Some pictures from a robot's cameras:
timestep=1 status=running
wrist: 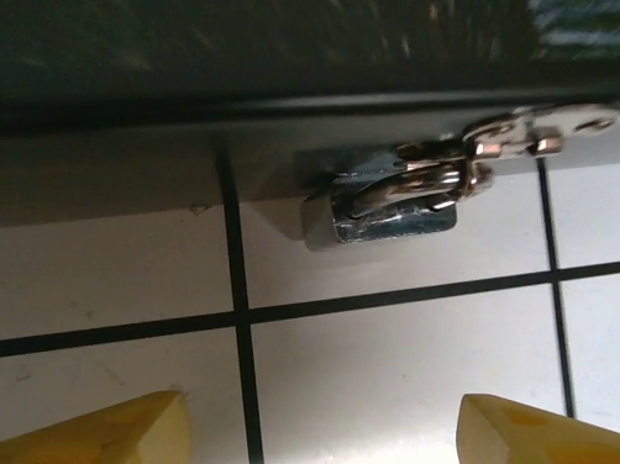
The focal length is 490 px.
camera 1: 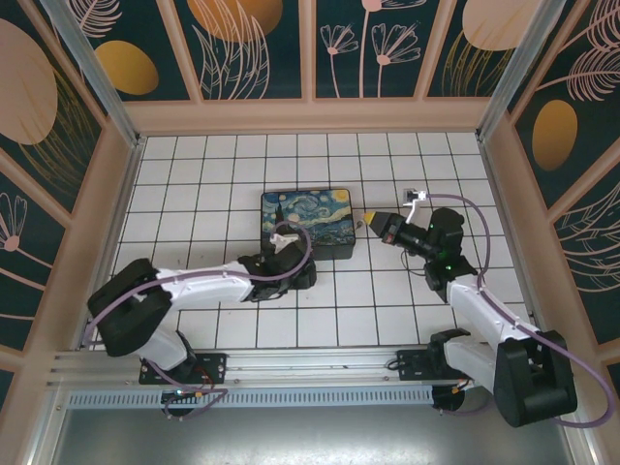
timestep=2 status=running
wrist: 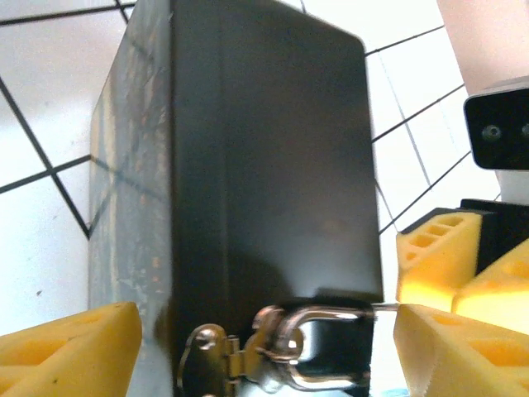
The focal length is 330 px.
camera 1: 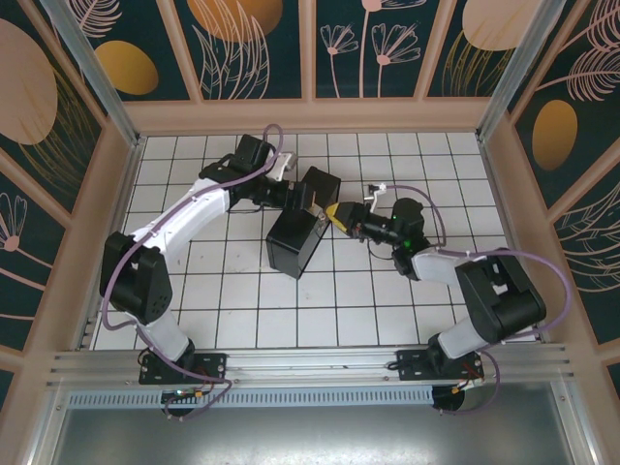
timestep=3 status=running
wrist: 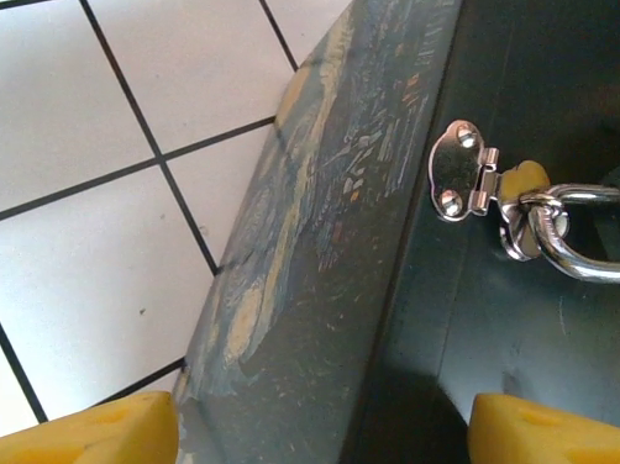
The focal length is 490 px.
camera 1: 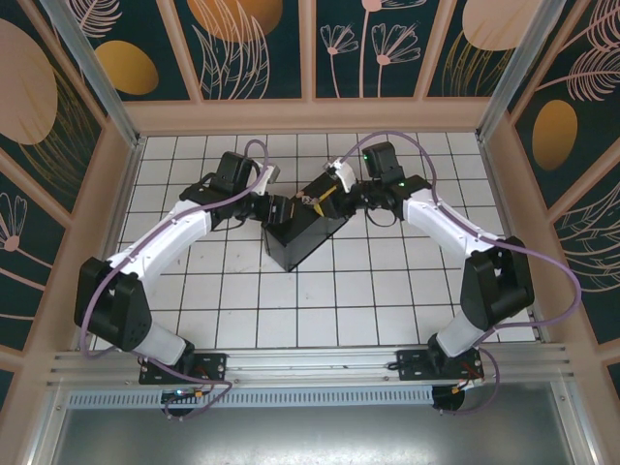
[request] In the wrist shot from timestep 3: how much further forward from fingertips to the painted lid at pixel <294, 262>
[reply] Approx. 6.2 cm
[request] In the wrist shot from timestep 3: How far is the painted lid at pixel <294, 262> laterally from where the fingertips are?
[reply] 0.8 cm left
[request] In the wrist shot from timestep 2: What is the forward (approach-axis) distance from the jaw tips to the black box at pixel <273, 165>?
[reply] Approx. 2.9 cm
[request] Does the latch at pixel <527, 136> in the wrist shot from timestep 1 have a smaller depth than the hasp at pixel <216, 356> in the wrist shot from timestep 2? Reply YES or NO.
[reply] YES
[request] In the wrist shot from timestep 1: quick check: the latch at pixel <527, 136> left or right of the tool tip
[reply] Right
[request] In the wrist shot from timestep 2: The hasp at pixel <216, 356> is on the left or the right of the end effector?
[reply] Left
